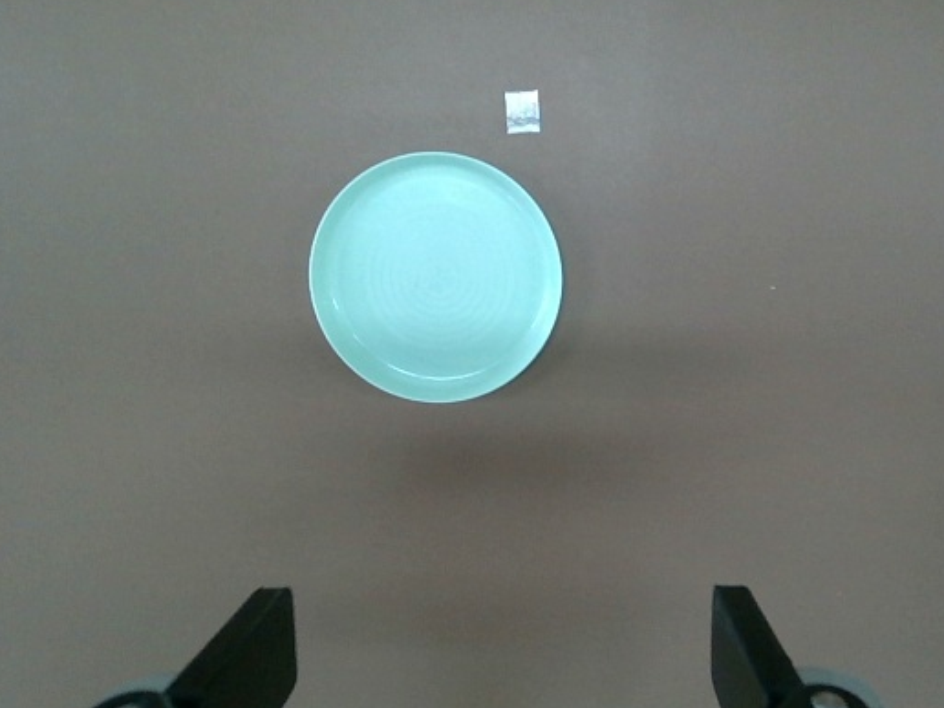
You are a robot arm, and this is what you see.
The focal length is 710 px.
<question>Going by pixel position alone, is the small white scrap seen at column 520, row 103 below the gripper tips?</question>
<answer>No</answer>
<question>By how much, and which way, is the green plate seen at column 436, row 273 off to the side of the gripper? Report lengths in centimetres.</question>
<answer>Left 7.5 centimetres</answer>
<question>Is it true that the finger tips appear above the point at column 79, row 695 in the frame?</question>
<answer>Yes</answer>
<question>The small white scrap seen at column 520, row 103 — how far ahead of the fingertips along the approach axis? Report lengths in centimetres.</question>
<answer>36.7 centimetres</answer>
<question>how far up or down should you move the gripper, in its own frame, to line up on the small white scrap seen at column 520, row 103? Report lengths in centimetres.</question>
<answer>Up 19.9 centimetres</answer>
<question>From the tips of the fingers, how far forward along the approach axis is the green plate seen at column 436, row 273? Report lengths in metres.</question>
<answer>0.374 metres</answer>
